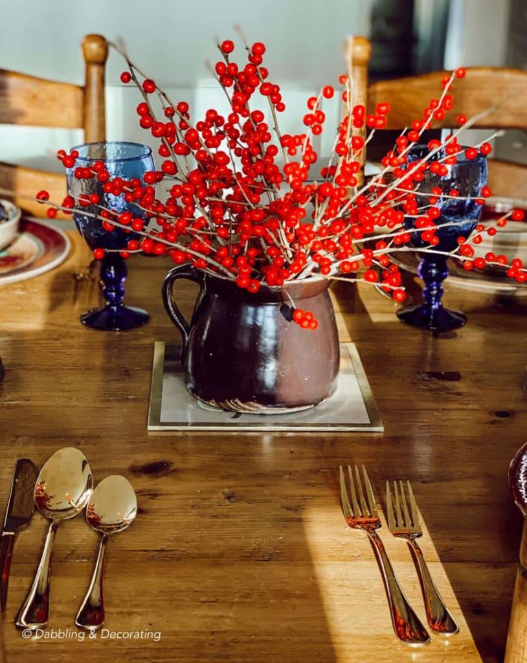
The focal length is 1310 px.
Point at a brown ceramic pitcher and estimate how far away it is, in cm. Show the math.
Location: (255, 344)
Endpoints: (169, 314), (337, 371)
Apparent size = √((337 − 169)² + (371 − 314)²) = 177 px
Actual size ≈ 13.5 cm
Distance from the camera = focal length × actual size / apparent size = 1310 × 13.5 / 177 = 99.9 cm
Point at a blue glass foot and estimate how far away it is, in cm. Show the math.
Location: (432, 318)
Endpoints: (397, 313), (466, 322)
Apparent size = √((466 − 397)² + (322 − 313)²) = 70 px
Actual size ≈ 6.4 cm
Distance from the camera = focal length × actual size / apparent size = 1310 × 6.4 / 70 = 119.8 cm
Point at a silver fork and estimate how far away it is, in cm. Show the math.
Location: (370, 526)
Endpoints: (341, 465), (415, 644)
Apparent size = √((415 − 341)² + (644 − 465)²) = 194 px
Actual size ≈ 12.6 cm
Distance from the camera = focal length × actual size / apparent size = 1310 × 12.6 / 194 = 85.1 cm
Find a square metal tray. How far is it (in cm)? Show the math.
Location: (314, 419)
Endpoints: (149, 399), (377, 409)
Apparent size = √((377 − 149)² + (409 − 399)²) = 228 px
Actual size ≈ 17.8 cm
Distance from the camera = focal length × actual size / apparent size = 1310 × 17.8 / 228 = 102.3 cm
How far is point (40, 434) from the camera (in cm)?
99.5
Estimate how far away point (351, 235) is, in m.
0.95
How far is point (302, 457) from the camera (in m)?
0.97
